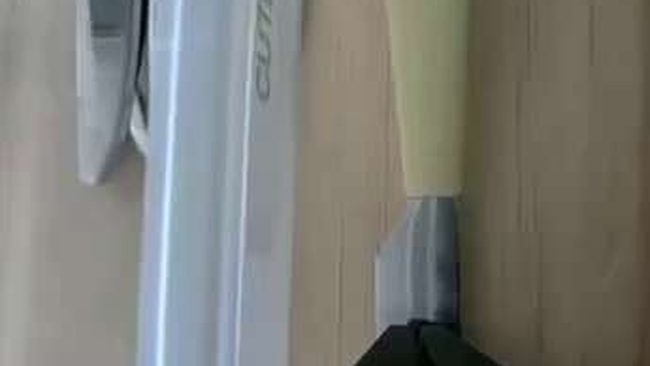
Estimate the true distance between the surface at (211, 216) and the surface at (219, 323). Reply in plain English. The vector from the surface at (211, 216) to the surface at (219, 323) has a length of 2.1 cm.
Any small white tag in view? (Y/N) N
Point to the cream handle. (422, 51)
